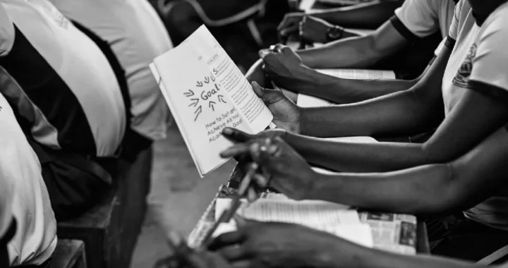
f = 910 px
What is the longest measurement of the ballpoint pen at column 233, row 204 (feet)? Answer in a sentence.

The real-world length of the ballpoint pen at column 233, row 204 comes to approximately 0.5 feet.

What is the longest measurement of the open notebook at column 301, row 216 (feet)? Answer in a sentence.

The real-world length of the open notebook at column 301, row 216 comes to approximately 0.8 feet.

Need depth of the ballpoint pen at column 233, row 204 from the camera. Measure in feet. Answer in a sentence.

The z-distance from the camera to the ballpoint pen at column 233, row 204 is 4.4 feet.

